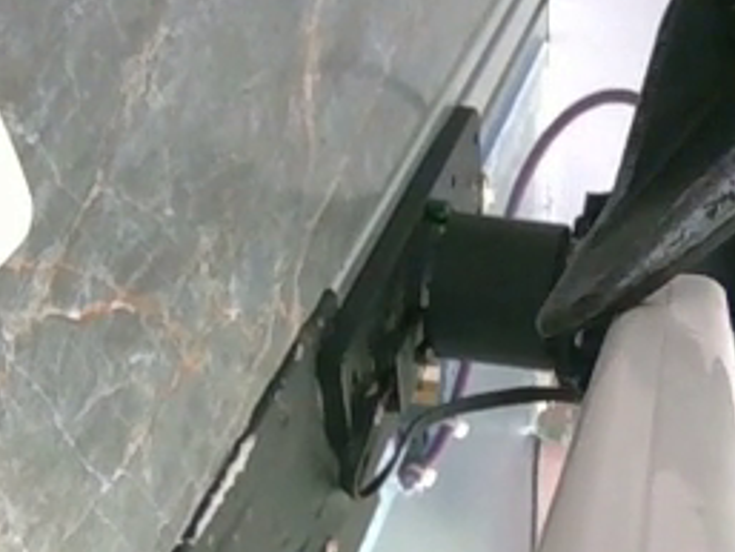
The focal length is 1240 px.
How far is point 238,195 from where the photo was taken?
0.37 metres

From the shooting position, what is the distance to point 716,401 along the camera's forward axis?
10.6 centimetres

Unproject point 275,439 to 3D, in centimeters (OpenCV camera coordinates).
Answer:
(-2.8, 5.3, 41.4)

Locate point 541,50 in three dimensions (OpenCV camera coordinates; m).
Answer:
(0.109, -0.138, 0.775)

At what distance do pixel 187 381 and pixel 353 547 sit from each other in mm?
169

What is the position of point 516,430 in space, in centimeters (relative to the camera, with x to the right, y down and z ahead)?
(9.8, 10.1, 81.7)

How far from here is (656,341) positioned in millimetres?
126

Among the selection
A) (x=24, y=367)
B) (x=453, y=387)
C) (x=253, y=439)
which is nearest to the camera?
(x=24, y=367)

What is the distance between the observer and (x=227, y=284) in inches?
14.54

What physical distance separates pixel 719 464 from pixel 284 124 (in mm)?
317

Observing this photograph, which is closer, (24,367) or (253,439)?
(24,367)

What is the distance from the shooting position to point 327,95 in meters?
0.43

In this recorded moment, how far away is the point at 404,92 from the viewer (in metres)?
0.52

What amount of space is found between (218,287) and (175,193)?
0.126 ft

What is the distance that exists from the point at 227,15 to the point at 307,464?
0.16m

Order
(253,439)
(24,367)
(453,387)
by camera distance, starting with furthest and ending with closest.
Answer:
(453,387) > (253,439) > (24,367)

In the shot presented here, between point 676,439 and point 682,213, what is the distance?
0.06 m

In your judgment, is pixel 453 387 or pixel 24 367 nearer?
pixel 24 367

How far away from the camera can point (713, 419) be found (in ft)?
0.33

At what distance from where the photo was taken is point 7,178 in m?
0.25

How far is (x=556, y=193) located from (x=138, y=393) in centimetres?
55.9

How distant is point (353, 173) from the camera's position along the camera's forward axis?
0.46 meters
